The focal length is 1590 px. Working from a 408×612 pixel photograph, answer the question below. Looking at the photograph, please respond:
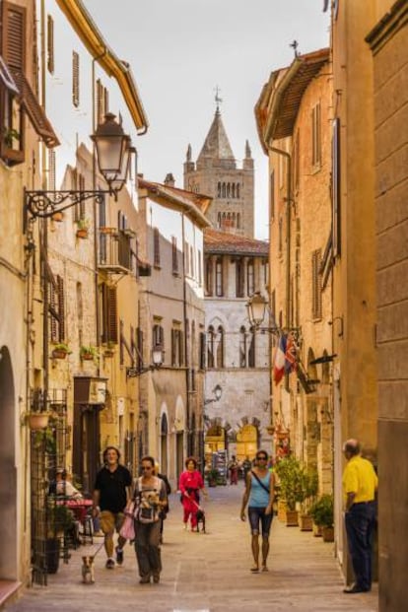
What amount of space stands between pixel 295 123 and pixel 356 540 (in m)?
18.7

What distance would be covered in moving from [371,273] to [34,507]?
515cm

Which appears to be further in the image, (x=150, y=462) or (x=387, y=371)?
(x=150, y=462)

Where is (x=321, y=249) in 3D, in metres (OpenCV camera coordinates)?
(2.23, -1.06, 30.06)

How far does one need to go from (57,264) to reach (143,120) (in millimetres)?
19296

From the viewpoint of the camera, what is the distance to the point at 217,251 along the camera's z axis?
7981 cm

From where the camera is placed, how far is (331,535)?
26.2 m

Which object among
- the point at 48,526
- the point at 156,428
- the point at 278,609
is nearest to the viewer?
the point at 278,609

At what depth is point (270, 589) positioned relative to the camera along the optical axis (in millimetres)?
19250

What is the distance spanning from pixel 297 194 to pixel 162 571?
1443 centimetres

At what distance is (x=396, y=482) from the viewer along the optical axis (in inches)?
546

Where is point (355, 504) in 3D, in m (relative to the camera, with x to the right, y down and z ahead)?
(1.74, 2.28, 18.25)

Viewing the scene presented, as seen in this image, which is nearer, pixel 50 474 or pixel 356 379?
pixel 356 379

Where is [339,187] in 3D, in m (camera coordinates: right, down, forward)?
(1.77, -1.54, 20.72)

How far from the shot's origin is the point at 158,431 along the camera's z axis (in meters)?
52.9

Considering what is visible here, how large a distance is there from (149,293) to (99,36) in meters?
16.9

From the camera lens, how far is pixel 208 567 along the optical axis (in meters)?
22.8

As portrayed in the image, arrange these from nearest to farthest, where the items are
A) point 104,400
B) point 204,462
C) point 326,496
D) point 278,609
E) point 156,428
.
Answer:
point 278,609 < point 326,496 < point 104,400 < point 156,428 < point 204,462

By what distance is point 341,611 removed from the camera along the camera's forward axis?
1677 centimetres

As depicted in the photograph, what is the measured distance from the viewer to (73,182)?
3366 cm

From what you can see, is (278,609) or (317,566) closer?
(278,609)

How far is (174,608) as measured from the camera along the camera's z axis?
17.5m

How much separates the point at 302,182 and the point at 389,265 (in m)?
19.3
